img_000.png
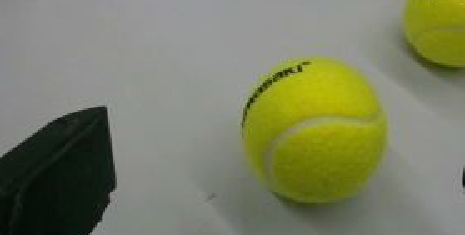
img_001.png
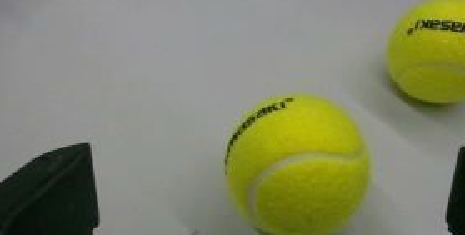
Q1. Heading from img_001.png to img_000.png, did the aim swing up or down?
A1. down

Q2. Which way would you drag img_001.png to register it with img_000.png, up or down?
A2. up

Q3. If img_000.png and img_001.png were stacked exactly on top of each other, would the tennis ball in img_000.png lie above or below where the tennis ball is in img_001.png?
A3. above

